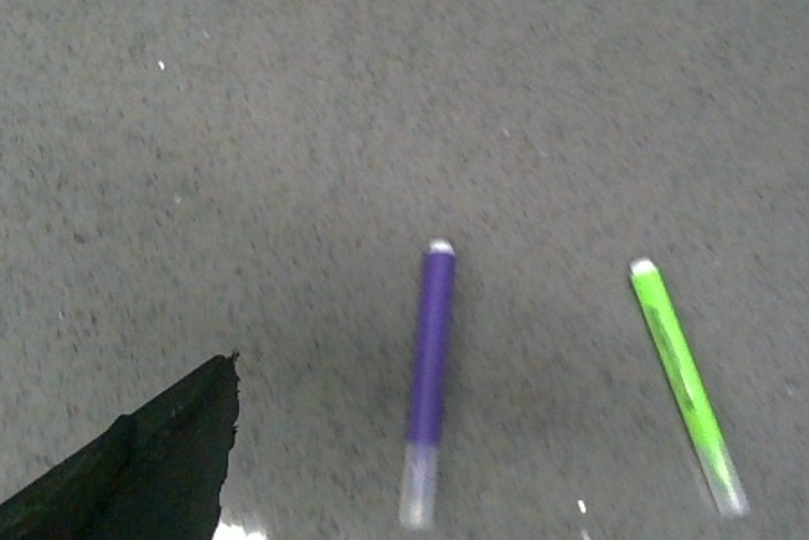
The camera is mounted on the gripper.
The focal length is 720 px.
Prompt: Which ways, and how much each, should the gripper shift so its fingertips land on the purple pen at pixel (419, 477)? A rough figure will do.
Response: left 0.03 metres, down 0.19 metres and forward 0.15 metres

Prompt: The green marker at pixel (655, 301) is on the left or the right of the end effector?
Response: right

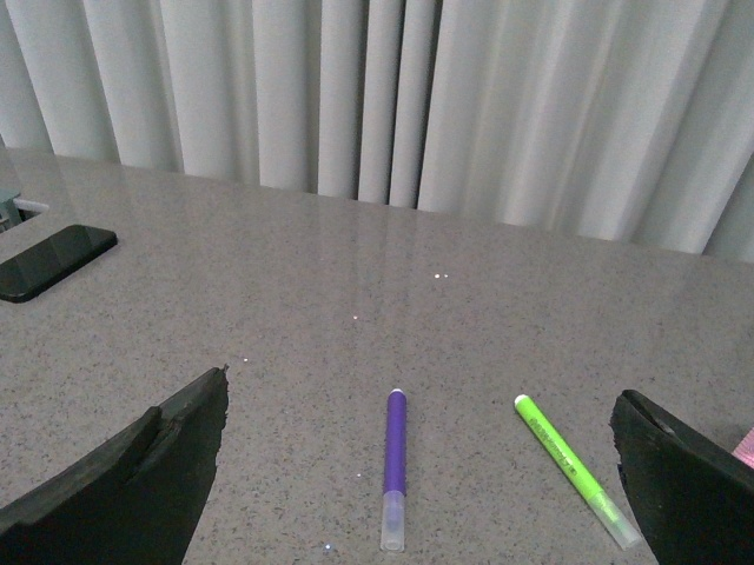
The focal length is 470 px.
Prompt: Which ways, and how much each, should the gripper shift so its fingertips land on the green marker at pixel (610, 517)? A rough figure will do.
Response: right 0.15 metres, down 0.23 metres and forward 0.12 metres

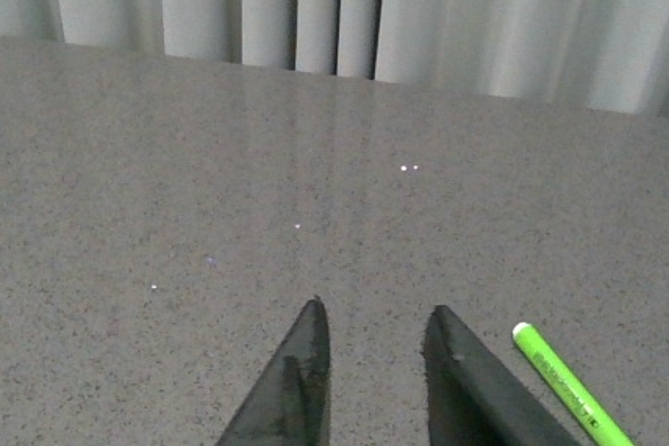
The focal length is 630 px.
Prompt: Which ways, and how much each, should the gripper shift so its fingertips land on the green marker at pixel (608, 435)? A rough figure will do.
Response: right 0.15 metres, down 0.22 metres and forward 0.15 metres

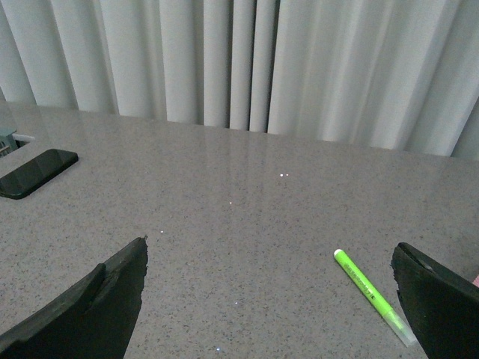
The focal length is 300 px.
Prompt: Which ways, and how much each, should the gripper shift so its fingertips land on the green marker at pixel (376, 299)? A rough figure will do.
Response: right 0.15 metres, down 0.22 metres and forward 0.15 metres

